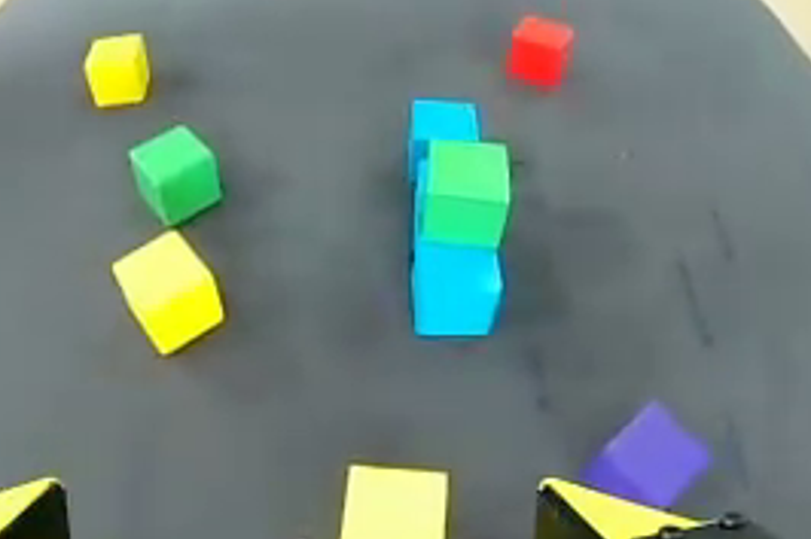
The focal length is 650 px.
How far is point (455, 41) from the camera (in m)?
0.39
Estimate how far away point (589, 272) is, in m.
0.27
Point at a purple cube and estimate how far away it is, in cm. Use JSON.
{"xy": [647, 467], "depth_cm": 18.3}
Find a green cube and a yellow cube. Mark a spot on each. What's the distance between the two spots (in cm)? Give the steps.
Green cube: pixel (172, 165), depth ≈ 28.2 cm
Yellow cube: pixel (166, 284), depth ≈ 23.6 cm
Gap in the image plane ≈ 5.3 cm
Depth gap = 28.2 − 23.6 = 4.6 cm
Distance = √(gap in the image plane² + depth gap²) = √(5.3² + 4.6²) = 7.0 cm
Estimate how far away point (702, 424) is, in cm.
22.1
